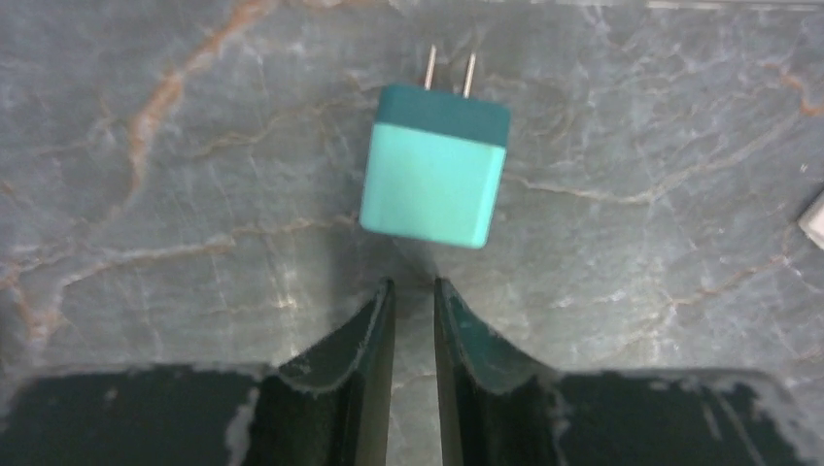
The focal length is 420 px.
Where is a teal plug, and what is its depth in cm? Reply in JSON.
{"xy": [438, 130], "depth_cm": 12.4}
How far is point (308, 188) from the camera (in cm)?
14.7
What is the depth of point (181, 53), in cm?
13.9
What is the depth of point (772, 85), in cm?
16.4
